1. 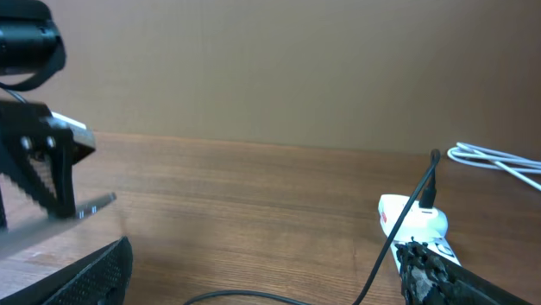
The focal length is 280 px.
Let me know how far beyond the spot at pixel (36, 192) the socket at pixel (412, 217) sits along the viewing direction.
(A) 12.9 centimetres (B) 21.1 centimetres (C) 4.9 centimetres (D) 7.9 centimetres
(A)
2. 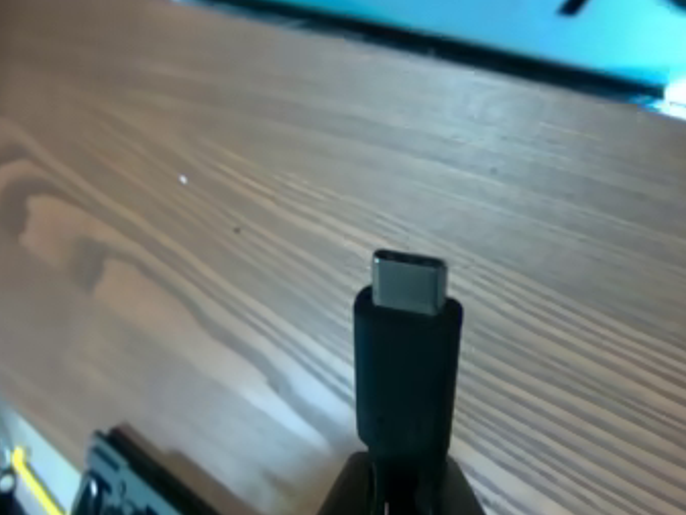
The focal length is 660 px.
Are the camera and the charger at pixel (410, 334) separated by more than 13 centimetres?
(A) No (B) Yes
(A)
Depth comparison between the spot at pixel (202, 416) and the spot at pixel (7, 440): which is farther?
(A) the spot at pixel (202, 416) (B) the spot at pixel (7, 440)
(B)
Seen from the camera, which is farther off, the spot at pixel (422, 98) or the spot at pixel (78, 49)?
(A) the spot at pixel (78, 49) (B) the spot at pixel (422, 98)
(A)
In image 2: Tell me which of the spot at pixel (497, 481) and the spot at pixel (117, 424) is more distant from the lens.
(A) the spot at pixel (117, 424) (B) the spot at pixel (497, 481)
(A)
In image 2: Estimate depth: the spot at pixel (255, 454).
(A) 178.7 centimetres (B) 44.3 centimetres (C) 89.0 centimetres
(B)
